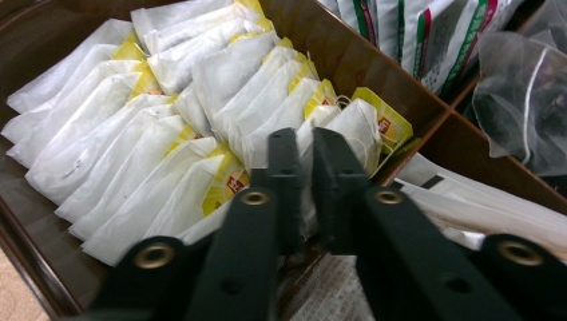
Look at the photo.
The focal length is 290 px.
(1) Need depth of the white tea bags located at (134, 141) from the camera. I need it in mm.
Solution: about 108 mm
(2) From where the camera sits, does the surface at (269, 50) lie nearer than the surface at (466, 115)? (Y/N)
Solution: N
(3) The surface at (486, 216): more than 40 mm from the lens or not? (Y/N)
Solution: Y
